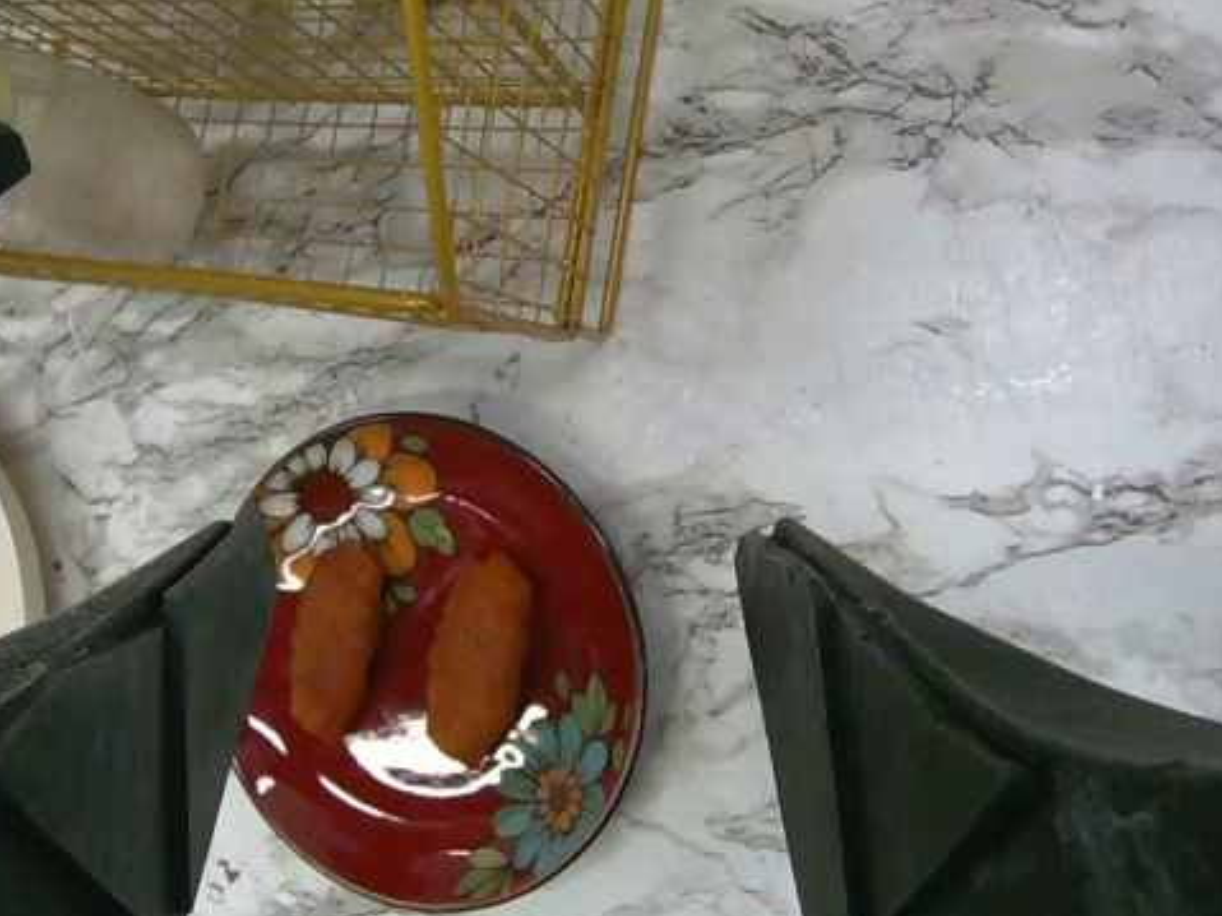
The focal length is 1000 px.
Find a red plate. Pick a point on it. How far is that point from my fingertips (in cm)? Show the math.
Where the fingertips would meet: at (509, 541), depth ≈ 14.9 cm
Red plate: at (419, 830), depth ≈ 32.7 cm
Forward = object depth - fingertip depth = 32.7 - 14.9 = 17.8 cm
Right of the fingertips ≈ -3.7 cm
Down from the fingertips ≈ 11.9 cm
Straight-line distance = √(forward² + right² + down²) = √(17.8² + (-3.7)² + 11.9²) = 21.7 cm
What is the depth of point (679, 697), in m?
0.310
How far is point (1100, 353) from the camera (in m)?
0.270
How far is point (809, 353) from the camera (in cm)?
29.8
